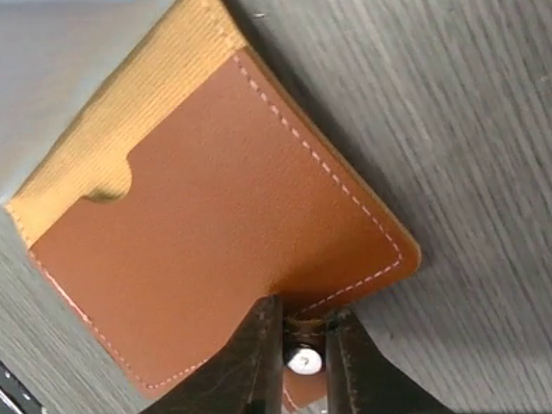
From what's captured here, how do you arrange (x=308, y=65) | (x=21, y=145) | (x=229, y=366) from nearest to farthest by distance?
(x=229, y=366) < (x=308, y=65) < (x=21, y=145)

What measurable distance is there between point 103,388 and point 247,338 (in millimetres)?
129

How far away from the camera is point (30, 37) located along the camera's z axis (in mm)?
118

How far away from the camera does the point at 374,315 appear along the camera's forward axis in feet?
0.482

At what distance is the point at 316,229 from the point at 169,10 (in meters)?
0.053

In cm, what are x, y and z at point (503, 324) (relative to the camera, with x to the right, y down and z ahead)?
(5.1, 2.6, 13.2)

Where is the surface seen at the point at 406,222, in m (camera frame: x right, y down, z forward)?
(0.028, 0.003, 0.129)

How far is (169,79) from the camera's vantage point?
5.15 inches

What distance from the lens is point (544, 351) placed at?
0.429 ft

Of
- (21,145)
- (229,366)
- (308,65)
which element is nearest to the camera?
(229,366)

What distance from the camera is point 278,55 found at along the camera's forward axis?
12.1 cm

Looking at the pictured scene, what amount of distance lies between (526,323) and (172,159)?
0.087m

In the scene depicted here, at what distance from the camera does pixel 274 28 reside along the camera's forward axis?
4.69 inches

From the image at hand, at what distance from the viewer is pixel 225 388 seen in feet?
0.292

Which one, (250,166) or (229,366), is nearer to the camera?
(229,366)

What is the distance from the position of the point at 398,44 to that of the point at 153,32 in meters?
0.050

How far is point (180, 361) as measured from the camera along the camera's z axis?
17.2 cm

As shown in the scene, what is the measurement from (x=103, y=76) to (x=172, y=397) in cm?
7.7

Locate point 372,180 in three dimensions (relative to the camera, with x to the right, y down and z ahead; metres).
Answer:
(0.021, -0.006, 0.127)

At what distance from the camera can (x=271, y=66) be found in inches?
4.87

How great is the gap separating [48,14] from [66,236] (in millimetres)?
71

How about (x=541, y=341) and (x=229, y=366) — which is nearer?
(x=229, y=366)
